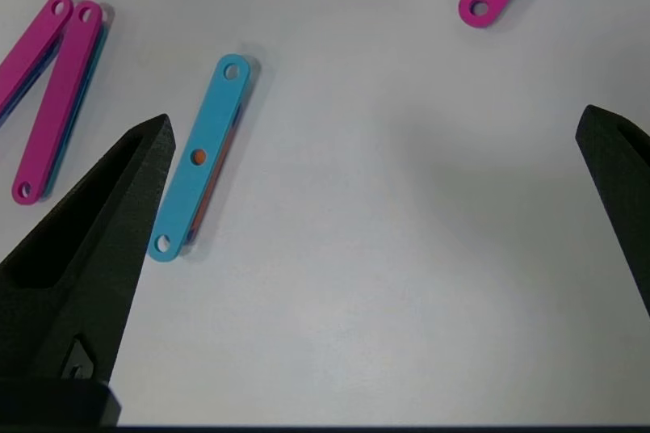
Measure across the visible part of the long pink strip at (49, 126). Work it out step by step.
True size ~ 12.8 cm
Edges: (23, 203), (93, 2)
Size in the image = sqrt((93 - 23)**2 + (203 - 2)**2) = 213 px
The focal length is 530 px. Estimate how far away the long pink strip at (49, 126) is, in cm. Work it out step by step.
Depth = focal length * true size / size in the image = 530 * 12.8 / 213 = 31.8 cm
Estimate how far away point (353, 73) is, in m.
0.283
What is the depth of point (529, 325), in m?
0.242
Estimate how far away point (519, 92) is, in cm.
26.0
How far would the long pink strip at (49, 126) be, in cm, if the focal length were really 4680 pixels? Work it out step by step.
Depth = focal length * true size / size in the image = 4680 * 12.8 / 213 = 281.2 cm
